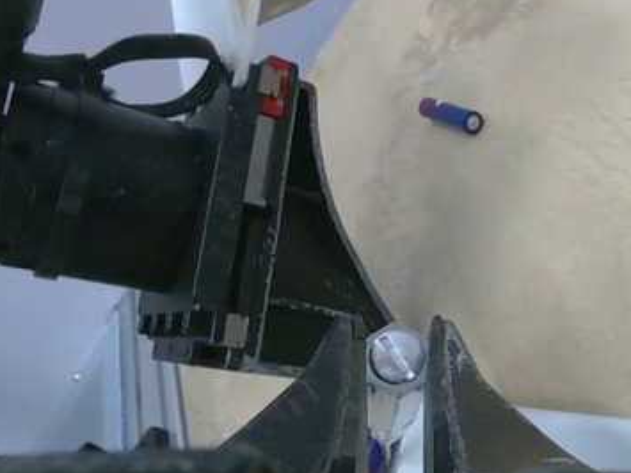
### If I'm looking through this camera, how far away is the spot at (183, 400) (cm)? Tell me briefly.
The camera sees the spot at (183, 400) at a depth of 45.0 cm.

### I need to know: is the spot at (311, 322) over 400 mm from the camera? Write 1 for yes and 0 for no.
0

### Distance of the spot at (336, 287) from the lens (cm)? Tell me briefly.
The estimated depth of the spot at (336, 287) from the camera is 25.1 cm.

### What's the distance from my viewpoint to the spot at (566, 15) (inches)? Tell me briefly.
The range from the camera to the spot at (566, 15) is 11.3 in.

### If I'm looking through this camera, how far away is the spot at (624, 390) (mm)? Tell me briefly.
The spot at (624, 390) has a depth from the camera of 195 mm.

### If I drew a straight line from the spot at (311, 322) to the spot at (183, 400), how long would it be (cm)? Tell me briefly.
The distance of the spot at (311, 322) from the spot at (183, 400) is about 23.5 cm.

